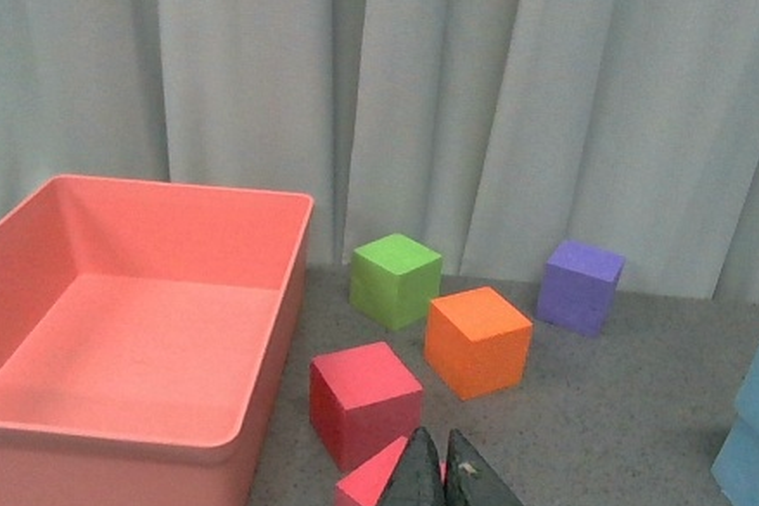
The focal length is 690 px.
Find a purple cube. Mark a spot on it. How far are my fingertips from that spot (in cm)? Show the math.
Where the fingertips would meet: at (433, 453), depth ≈ 10.2 cm
Purple cube: at (581, 273), depth ≈ 61.9 cm
Ahead = object depth − fingertip depth = 61.9 − 10.2 = 51.7 cm
Right of the fingertips ≈ 18.6 cm
Down from the fingertips ≈ -6.7 cm
Straight-line distance = √(ahead² + right² + down²) = √(51.7² + 18.6² + (-6.7)²) = 55.4 cm
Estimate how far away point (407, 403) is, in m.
0.467
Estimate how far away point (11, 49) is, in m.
0.666
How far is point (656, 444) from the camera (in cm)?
52.3
